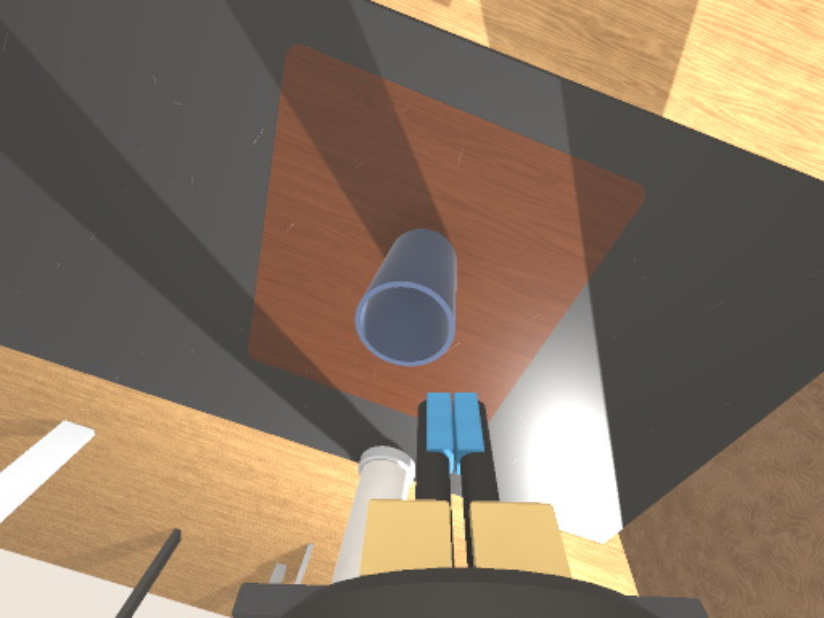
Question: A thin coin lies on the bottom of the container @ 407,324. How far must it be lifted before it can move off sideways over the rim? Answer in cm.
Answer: 12.3 cm

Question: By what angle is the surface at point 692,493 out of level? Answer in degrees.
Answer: 90°

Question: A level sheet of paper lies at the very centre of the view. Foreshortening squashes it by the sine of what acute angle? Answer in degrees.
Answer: 58°

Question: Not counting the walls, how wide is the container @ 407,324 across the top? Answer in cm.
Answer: 7.2 cm

